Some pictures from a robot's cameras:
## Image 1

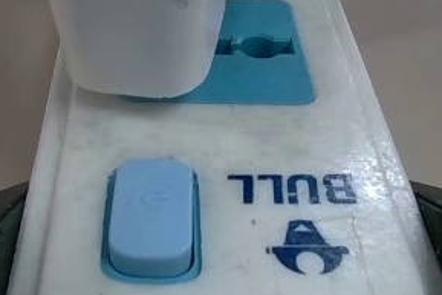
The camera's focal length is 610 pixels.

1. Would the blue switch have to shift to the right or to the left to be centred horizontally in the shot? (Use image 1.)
right
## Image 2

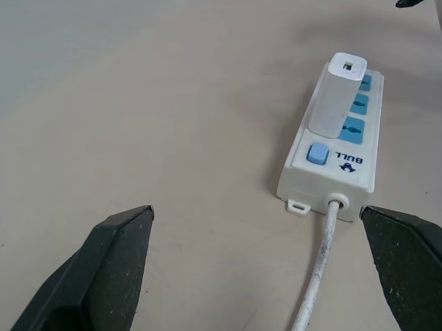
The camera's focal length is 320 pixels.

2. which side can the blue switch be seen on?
right
